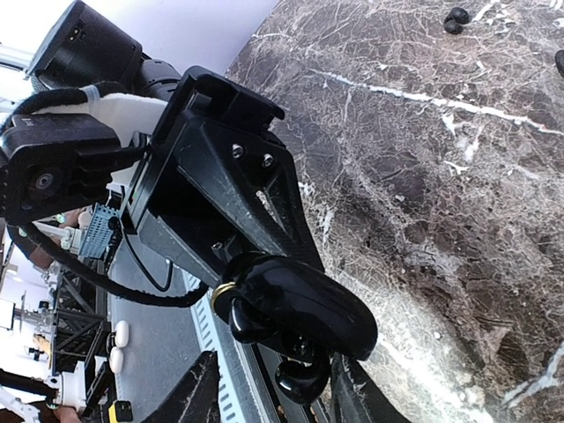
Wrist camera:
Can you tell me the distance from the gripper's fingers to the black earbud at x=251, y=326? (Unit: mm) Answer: 17 mm in a straight line.
